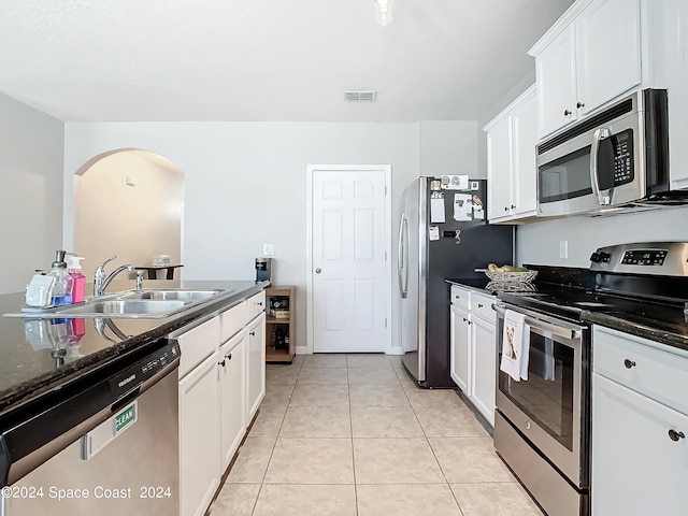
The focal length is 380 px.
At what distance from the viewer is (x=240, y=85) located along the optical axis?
10.9ft

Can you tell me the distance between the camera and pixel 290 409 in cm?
278

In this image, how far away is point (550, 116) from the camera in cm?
207

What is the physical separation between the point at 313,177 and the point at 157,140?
179 centimetres

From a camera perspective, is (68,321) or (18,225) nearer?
(68,321)

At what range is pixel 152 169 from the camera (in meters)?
6.36

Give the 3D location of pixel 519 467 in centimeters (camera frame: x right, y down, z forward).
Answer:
(85, 101, 185)

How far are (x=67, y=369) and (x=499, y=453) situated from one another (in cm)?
211

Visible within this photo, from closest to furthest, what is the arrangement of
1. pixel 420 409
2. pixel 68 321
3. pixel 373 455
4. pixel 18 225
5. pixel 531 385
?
pixel 68 321 < pixel 531 385 < pixel 373 455 < pixel 420 409 < pixel 18 225

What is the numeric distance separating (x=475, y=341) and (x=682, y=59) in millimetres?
1780

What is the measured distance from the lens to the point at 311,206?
4285 millimetres

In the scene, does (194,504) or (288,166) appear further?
(288,166)

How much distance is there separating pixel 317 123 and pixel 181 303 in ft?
9.90

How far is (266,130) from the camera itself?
4.29 meters

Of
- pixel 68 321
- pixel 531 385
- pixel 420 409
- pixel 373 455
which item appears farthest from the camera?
pixel 420 409

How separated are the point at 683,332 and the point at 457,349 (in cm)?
198

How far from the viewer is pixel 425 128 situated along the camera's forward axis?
4.19m

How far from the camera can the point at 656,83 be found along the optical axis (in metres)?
1.40

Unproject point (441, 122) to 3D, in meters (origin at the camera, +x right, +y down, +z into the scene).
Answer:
(1.06, -1.48, 4.18)

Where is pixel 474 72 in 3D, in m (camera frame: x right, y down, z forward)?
(1.05, -1.49, 3.08)

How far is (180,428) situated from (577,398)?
1419mm

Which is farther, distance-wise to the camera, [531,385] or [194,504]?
[531,385]

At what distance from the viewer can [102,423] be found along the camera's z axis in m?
0.88
